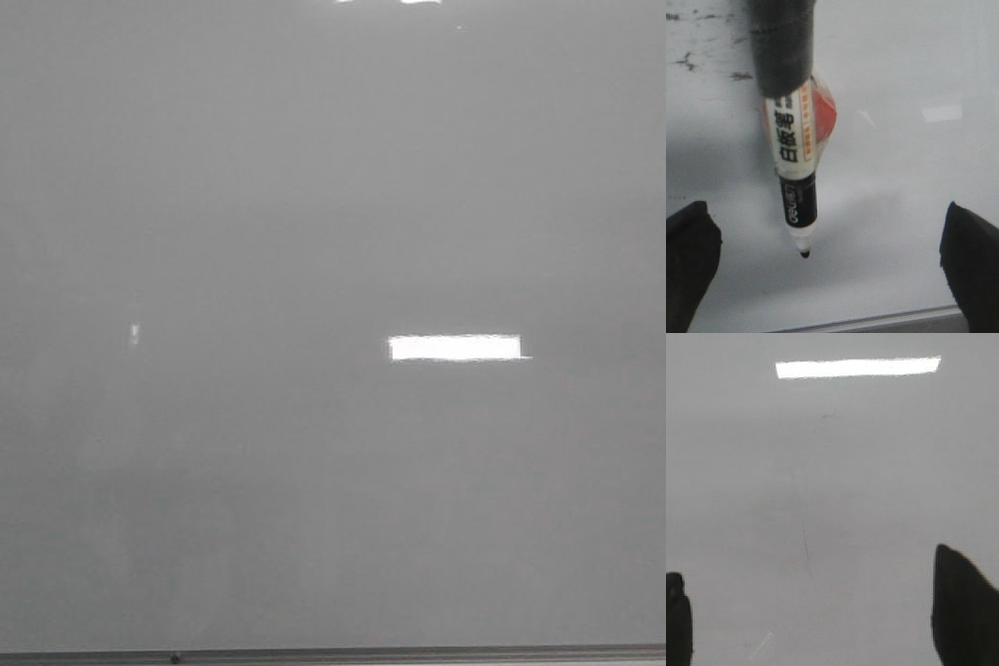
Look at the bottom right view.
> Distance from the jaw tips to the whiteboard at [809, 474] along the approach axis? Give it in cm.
21.3 cm
